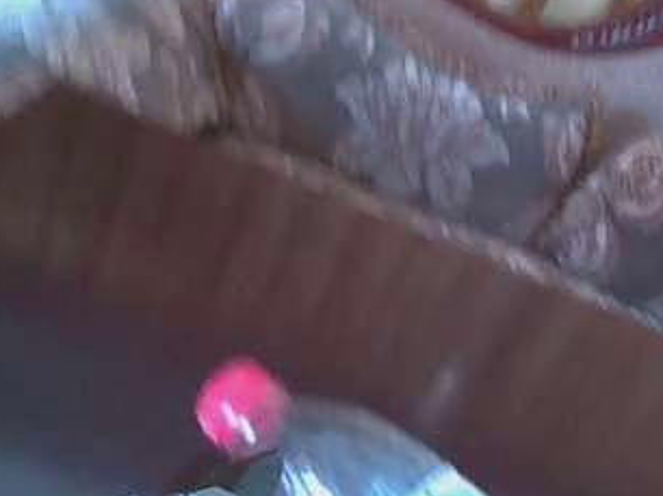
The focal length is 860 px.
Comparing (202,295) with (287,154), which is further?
(287,154)

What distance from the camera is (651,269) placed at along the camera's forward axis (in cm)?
145.5

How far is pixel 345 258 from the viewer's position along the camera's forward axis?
0.517 meters

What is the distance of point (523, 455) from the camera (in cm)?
42.5

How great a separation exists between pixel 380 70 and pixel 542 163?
329 millimetres

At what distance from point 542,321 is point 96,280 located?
0.272 metres

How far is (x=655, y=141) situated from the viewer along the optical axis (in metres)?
1.486

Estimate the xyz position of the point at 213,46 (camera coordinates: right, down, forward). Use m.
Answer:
(-0.187, -0.327, 1.432)

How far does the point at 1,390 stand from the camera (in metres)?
0.355

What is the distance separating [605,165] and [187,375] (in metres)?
1.266

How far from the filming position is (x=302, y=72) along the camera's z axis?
1.424 meters

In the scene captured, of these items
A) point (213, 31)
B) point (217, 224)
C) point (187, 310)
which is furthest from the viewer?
point (213, 31)

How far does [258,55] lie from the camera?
1418 mm

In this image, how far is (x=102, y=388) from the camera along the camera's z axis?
0.373m

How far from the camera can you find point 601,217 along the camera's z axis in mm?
1471

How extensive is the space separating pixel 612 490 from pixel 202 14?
3.885ft

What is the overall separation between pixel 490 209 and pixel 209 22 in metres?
0.567

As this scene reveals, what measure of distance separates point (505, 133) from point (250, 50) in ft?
1.486

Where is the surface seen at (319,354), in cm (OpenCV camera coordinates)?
(-0.5, 5.4, 43.8)

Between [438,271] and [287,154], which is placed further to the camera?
[287,154]

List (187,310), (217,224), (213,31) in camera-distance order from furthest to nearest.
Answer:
(213,31) → (217,224) → (187,310)

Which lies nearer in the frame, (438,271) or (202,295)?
(202,295)

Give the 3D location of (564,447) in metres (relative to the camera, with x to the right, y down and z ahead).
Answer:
(0.124, 0.107, 0.442)
